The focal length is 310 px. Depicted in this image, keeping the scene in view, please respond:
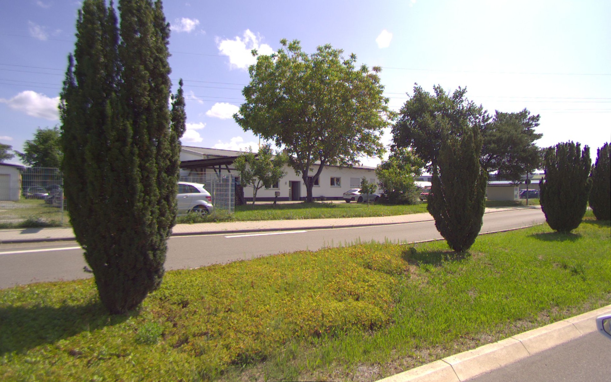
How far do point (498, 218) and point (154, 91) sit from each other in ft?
60.1

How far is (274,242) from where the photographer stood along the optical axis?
8.77 meters

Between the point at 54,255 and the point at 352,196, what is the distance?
26955 mm

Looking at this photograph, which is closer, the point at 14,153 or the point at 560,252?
the point at 560,252

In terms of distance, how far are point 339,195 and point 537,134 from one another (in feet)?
77.3

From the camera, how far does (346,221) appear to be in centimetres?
1340

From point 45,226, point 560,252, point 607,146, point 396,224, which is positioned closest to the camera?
point 560,252

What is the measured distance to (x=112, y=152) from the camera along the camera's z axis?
287cm

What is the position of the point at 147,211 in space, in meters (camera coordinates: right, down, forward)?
(-1.59, 0.17, 3.10)

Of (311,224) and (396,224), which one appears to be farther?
(396,224)

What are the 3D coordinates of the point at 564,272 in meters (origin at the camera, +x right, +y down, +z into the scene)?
(4.68, 1.39, 5.72)

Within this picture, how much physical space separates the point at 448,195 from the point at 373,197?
2692 centimetres

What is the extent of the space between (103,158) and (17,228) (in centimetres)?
985

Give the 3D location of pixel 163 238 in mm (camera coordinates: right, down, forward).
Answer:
(-1571, 473, 3413)

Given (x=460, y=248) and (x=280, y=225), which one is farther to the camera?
(x=280, y=225)

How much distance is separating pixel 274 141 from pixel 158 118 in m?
20.8

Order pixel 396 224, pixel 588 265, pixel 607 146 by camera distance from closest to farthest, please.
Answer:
pixel 588 265, pixel 396 224, pixel 607 146

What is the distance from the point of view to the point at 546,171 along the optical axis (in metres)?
11.5

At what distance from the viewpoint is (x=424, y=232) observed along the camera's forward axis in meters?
11.4

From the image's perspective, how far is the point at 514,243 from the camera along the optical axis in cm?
861

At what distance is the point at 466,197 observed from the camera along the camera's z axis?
706 cm

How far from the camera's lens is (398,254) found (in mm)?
6448

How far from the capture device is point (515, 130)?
30840mm
